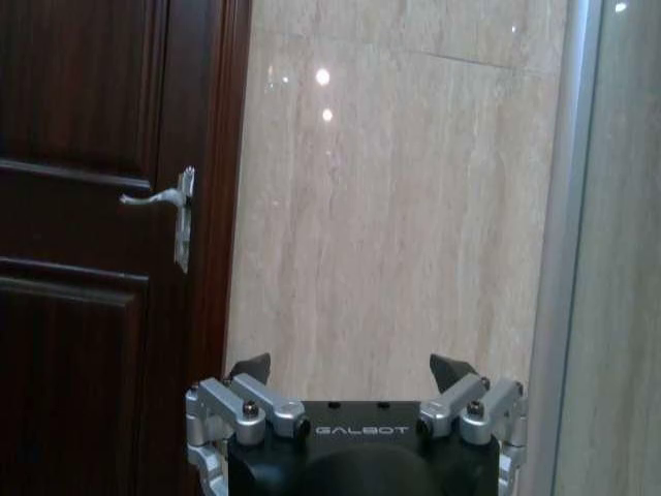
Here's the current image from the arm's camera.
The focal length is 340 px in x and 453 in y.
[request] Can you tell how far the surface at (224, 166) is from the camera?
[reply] The estimated depth of the surface at (224, 166) from the camera is 51.2 cm.
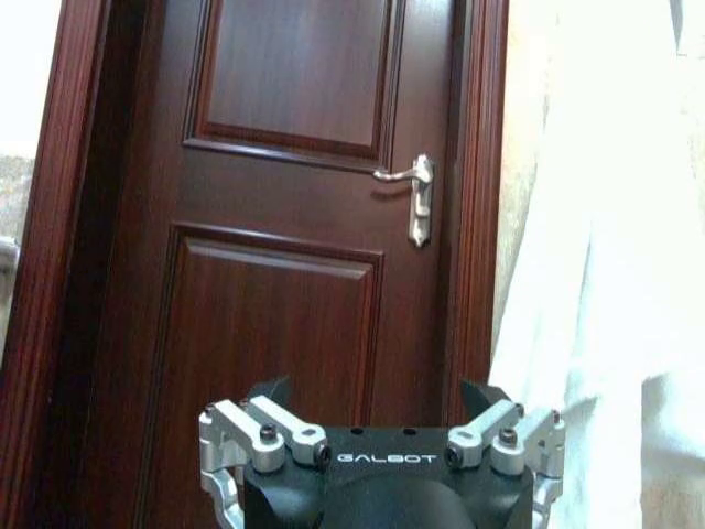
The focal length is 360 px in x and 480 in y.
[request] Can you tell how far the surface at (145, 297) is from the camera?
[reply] The estimated depth of the surface at (145, 297) from the camera is 71.1 cm.
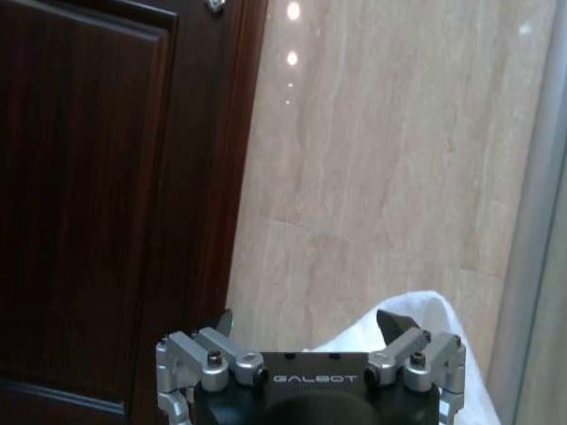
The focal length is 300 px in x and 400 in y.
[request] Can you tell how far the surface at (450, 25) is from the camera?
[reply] The estimated depth of the surface at (450, 25) from the camera is 51.9 cm.
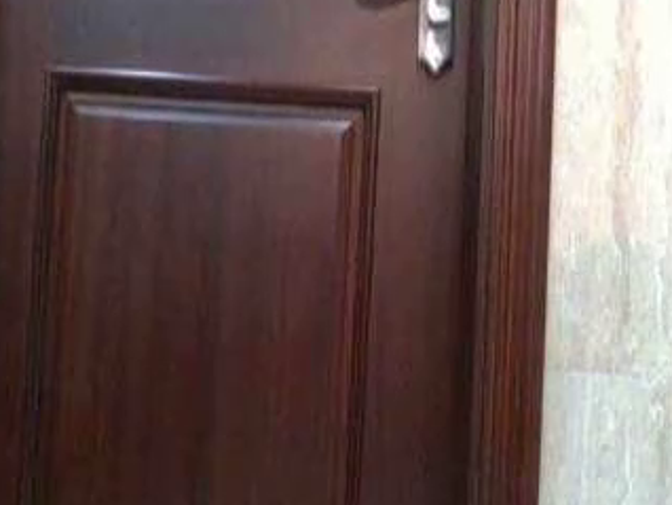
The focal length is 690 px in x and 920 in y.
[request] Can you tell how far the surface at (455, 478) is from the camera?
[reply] The estimated depth of the surface at (455, 478) from the camera is 82.3 cm.
